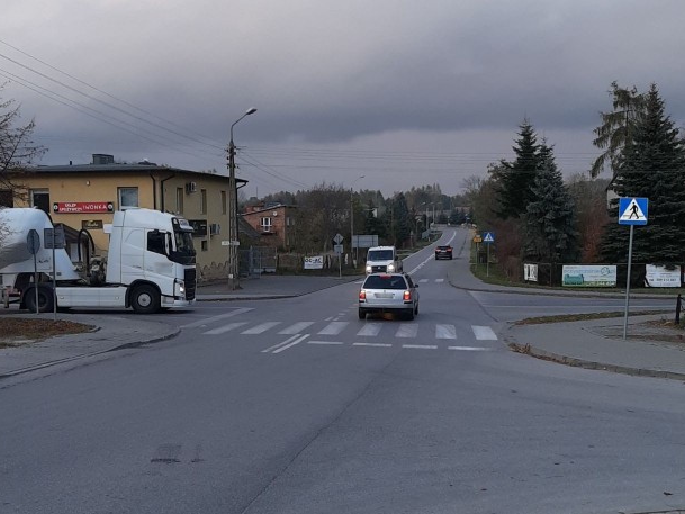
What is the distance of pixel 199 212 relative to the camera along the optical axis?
48.5 meters

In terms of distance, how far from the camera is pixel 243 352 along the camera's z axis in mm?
15874

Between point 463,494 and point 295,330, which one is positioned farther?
point 295,330

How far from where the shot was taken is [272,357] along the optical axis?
1507 centimetres

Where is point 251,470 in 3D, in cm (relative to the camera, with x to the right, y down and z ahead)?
(-83, 194, 669)

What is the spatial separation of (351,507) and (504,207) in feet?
201

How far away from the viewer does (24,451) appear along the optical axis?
7366 mm

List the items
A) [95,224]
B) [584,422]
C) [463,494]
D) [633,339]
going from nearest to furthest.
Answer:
[463,494], [584,422], [633,339], [95,224]

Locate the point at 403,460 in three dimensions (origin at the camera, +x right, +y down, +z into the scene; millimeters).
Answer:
(584, 1957, 7059)

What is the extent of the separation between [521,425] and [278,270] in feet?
185

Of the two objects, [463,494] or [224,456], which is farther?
[224,456]

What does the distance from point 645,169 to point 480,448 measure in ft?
139

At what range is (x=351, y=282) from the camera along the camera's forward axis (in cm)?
5365

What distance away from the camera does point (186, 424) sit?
8.58 meters

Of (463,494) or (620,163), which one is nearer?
(463,494)

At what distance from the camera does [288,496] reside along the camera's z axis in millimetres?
5964

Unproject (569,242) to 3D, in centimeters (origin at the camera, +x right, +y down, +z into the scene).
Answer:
(1626, -104, 5245)

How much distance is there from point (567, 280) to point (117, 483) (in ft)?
136

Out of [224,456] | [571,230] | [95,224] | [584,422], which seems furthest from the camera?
[571,230]

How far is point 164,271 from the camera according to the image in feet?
86.4

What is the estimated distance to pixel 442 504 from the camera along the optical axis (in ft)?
19.0

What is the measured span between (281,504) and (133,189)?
128 ft

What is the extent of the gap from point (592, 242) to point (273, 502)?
53.0 m
